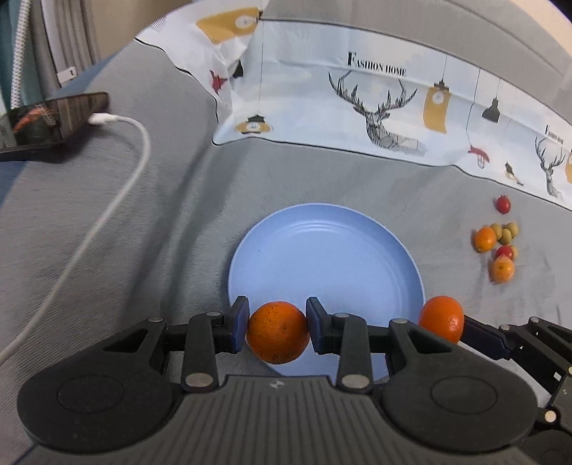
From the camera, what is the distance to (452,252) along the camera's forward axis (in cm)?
30.7

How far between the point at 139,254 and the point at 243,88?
43.0 cm

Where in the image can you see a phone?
(47, 122)

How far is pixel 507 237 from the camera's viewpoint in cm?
31.4

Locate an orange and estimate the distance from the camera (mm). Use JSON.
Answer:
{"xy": [278, 332], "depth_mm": 126}

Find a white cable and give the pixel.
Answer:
(118, 200)

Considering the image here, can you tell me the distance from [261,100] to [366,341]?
49.9 cm

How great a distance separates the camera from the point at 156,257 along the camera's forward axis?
10.04 inches

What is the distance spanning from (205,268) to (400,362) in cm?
21.4

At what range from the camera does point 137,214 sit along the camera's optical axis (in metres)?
0.16

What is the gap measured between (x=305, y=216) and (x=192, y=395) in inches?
9.93

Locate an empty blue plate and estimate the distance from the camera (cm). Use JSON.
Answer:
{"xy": [333, 258], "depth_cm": 27.7}

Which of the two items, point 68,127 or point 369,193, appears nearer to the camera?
point 68,127

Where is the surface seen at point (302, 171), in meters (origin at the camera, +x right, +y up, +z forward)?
(0.032, 0.094, 0.363)

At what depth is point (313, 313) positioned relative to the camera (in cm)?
12.0

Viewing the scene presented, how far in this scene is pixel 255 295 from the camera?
0.24 m

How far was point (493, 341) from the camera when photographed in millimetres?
112

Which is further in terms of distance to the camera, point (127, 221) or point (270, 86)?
point (270, 86)

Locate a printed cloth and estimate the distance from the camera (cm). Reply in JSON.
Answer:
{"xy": [375, 100], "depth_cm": 46.9}

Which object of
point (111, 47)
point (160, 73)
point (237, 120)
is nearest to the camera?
point (160, 73)

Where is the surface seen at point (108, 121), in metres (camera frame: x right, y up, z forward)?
(-0.122, 0.083, 0.147)

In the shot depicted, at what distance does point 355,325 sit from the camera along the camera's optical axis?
9.4cm
